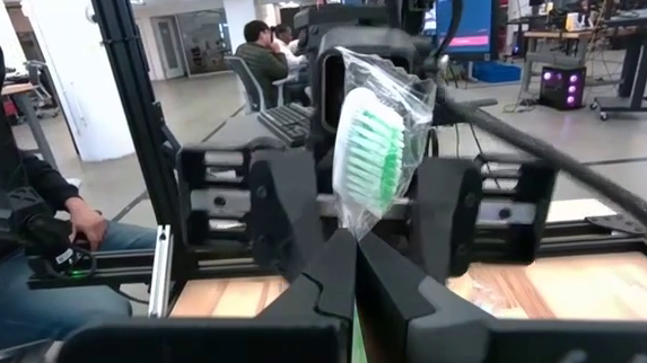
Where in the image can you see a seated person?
(2, 236)

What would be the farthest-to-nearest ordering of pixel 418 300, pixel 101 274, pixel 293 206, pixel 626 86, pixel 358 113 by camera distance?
pixel 626 86 > pixel 101 274 > pixel 293 206 > pixel 358 113 > pixel 418 300

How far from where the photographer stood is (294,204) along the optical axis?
0.15m

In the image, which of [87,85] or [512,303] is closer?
[512,303]

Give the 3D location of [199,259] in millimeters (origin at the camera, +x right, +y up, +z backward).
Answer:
(-216, -136, -631)

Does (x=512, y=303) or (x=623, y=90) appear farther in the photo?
(x=623, y=90)

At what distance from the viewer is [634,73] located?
12.602 ft

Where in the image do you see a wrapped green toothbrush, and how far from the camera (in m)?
[369,134], 0.117 m

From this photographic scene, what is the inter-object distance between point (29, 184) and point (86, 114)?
11.964ft

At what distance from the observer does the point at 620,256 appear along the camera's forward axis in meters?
0.57

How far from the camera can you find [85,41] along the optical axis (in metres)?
3.43

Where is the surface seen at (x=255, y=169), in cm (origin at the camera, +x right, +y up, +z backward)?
(-3.1, 0.5, -16.5)

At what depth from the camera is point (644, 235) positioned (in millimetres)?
577

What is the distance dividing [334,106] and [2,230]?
2.045 ft

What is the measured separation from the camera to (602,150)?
3.20 m

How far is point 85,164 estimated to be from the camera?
12.694ft

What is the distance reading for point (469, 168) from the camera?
0.16 metres

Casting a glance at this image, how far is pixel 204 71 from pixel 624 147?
4876mm

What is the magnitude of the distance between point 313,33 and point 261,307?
41.9 centimetres
